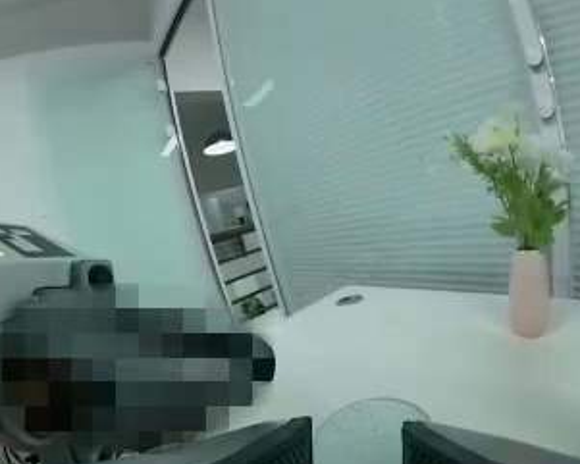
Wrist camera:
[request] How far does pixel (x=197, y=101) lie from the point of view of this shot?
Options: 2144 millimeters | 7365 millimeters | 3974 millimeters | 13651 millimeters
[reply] 2144 millimeters
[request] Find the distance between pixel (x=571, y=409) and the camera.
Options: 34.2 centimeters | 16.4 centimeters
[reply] 16.4 centimeters
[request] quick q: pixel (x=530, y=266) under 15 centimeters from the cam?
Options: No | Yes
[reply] No
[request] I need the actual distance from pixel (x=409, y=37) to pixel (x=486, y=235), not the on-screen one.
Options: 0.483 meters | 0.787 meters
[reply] 0.483 meters
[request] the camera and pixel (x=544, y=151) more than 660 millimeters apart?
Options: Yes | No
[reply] No
